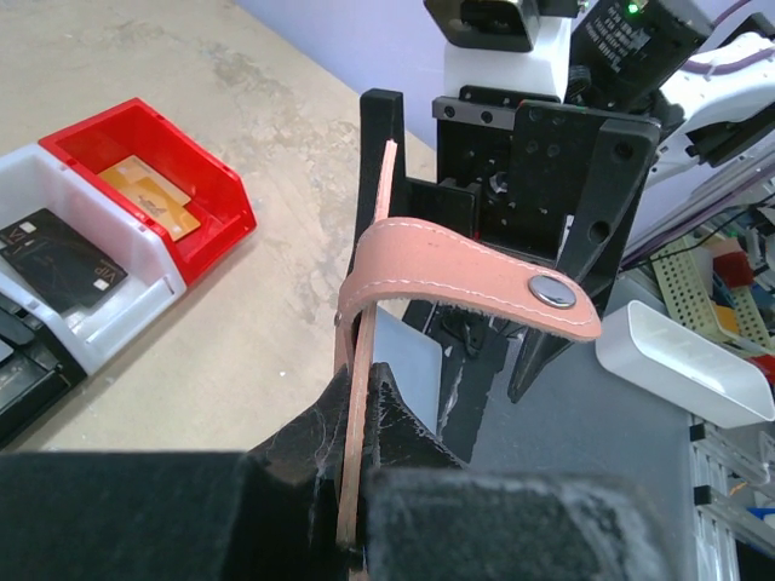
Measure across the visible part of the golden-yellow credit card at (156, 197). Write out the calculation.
Physical size ≈ 11.6 cm
Opposite edges: (117, 163), (193, 229)
Size in the image = √((193 - 117)² + (229 - 163)²) = 101 px
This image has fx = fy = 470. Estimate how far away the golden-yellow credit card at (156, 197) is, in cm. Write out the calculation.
Depth = focal length × physical size / size in the image = 470 × 11.6 / 101 = 54.0 cm
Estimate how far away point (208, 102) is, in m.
0.660
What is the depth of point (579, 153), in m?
0.209
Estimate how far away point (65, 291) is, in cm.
44.4
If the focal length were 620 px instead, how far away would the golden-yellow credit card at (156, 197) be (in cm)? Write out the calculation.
Depth = focal length × physical size / size in the image = 620 × 11.6 / 101 = 71.2 cm
